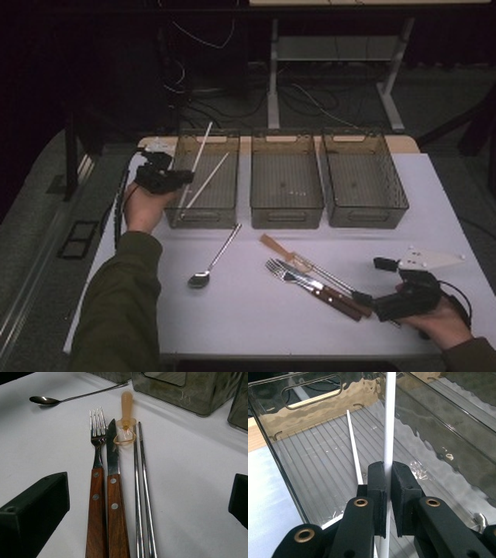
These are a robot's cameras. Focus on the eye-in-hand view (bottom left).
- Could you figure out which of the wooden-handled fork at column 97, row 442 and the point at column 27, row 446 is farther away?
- the point at column 27, row 446
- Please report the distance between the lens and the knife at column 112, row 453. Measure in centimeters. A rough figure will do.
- 19 centimeters
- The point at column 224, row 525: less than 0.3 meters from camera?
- yes
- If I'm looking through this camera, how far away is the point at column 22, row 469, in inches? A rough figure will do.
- 9 inches
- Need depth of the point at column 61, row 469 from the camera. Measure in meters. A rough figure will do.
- 0.20 meters
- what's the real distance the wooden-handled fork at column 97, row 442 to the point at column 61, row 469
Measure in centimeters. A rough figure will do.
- 5 centimeters
